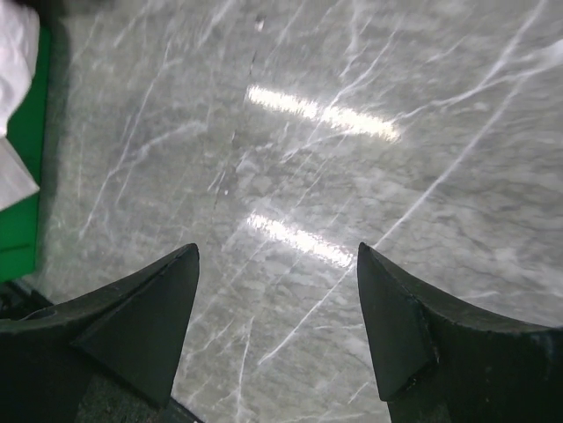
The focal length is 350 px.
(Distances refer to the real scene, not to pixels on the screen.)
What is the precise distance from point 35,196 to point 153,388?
0.50 meters

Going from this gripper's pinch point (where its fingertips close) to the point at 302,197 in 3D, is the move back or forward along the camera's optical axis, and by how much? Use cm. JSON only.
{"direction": "forward", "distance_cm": 16.2}

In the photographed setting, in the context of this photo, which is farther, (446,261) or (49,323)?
(446,261)

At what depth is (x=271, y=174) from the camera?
323 mm

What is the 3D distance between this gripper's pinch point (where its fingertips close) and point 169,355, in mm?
58

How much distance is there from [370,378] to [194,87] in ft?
1.06

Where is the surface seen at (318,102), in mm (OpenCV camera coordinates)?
(26, -92, 297)

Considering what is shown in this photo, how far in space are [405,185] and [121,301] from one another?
0.762 ft

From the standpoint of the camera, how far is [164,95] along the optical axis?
373 mm

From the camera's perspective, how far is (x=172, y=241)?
383 millimetres

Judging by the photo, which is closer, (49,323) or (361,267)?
(49,323)

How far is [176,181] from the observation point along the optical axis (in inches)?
14.72

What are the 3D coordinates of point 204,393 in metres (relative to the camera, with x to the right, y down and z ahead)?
(-0.093, 0.203, 0.380)

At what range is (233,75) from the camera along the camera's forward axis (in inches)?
13.07

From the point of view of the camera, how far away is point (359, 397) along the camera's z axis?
301mm

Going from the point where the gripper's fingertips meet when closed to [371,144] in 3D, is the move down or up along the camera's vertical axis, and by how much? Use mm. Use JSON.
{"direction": "up", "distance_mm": 72}

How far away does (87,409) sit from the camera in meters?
0.07

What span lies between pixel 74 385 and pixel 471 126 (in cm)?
26.8

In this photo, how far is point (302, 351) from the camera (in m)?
0.32

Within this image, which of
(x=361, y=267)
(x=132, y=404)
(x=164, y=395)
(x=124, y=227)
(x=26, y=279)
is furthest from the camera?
(x=26, y=279)

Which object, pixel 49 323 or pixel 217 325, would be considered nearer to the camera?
pixel 49 323

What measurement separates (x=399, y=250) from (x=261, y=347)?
0.17 m

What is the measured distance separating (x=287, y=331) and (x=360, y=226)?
12.5cm

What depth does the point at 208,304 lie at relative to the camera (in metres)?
0.37

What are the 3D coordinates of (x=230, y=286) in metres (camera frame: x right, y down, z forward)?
(-0.060, 0.079, 0.353)

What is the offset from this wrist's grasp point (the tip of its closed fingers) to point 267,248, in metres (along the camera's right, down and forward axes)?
(-0.014, 0.019, 0.181)

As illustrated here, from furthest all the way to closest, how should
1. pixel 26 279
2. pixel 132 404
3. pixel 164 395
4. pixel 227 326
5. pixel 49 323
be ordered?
pixel 26 279, pixel 227 326, pixel 164 395, pixel 132 404, pixel 49 323
